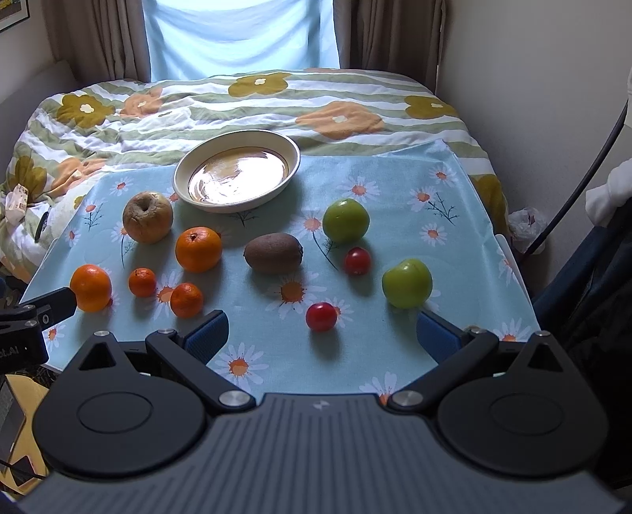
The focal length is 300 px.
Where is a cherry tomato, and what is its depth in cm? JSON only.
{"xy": [321, 316], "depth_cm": 28.0}
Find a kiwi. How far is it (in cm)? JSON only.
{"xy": [271, 254], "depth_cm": 31.9}
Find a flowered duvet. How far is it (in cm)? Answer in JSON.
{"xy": [119, 125], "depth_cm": 97.7}
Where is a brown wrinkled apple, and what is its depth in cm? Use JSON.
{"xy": [148, 213], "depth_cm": 32.8}
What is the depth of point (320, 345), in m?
0.284
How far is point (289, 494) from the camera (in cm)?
3.3
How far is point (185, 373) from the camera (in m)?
0.065
